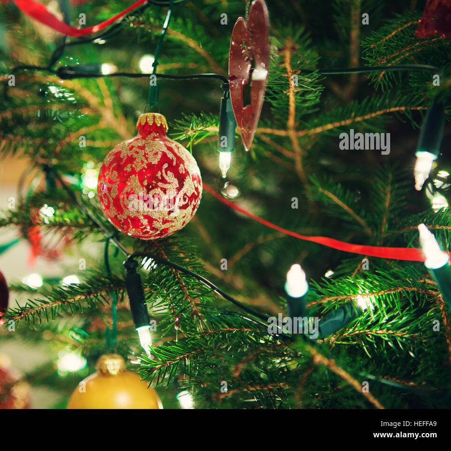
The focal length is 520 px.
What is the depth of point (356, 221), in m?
0.367
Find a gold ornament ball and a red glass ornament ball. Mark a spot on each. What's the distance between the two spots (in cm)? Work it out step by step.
Gold ornament ball: pixel (113, 388), depth ≈ 32.0 cm
Red glass ornament ball: pixel (149, 183), depth ≈ 28.2 cm
Gap across the image ≈ 12.5 cm
Depth gap = 32.0 − 28.2 = 3.8 cm
Straight-line distance = √(gap across the image² + depth gap²) = √(12.5² + 3.8²) = 13.1 cm
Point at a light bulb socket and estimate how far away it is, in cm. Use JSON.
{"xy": [136, 294], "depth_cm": 31.1}
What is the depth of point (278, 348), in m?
0.282
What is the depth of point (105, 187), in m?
0.291
